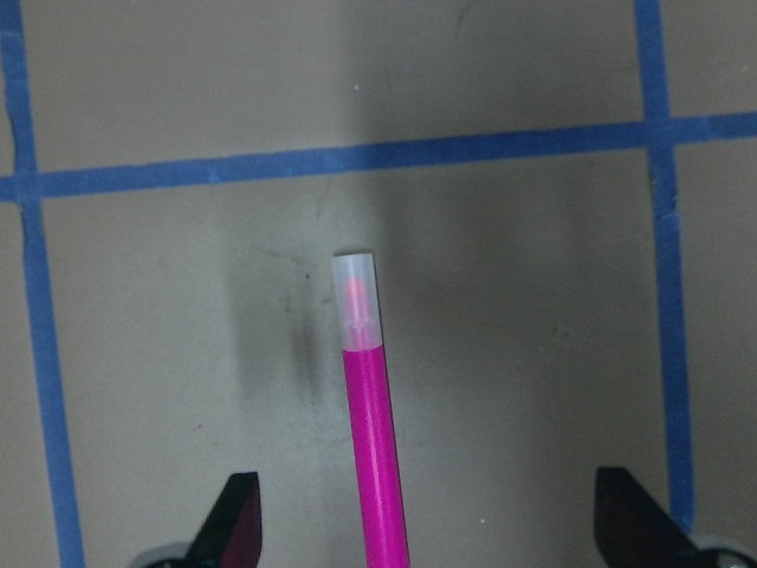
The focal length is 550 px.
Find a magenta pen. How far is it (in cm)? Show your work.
Pixel: (376, 466)
Edges: (350, 414), (390, 409)
Span in the image = sqrt((390 - 350)^2 + (414 - 409)^2) = 40 px
Real span: about 1.5 cm
Distance = focal length * real span / span in the image = 550 * 1.5 / 40 = 20.6 cm
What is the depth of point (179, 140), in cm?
20.7
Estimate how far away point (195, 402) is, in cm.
21.5
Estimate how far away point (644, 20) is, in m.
0.20
